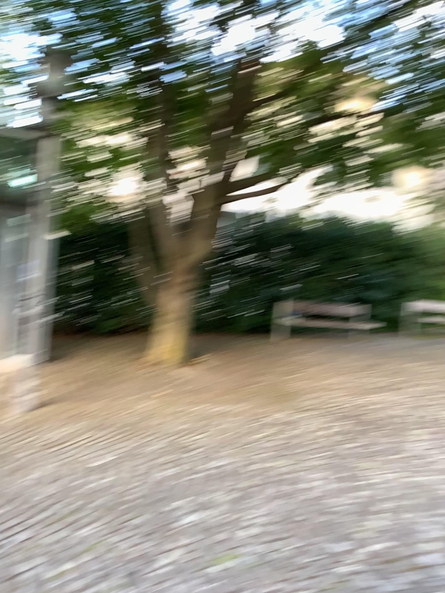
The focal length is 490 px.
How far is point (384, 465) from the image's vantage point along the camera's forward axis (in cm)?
334

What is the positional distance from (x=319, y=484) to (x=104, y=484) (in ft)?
4.35

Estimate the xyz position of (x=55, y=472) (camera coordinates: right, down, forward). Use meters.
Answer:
(-1.08, 1.19, 3.21)

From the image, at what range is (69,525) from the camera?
8.18 ft

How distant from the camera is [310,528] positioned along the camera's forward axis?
98.0 inches

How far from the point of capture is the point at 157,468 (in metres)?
3.29

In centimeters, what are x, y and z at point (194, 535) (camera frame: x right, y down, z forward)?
(-13, 121, 242)

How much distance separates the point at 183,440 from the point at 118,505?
1184 millimetres

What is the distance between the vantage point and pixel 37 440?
3.86 meters

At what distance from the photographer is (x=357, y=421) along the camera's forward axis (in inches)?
172

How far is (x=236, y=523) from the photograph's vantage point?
100.0 inches

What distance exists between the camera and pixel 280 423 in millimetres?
4336

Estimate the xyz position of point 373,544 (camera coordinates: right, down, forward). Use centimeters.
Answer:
(72, 121, 234)

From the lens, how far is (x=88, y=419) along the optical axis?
438 centimetres
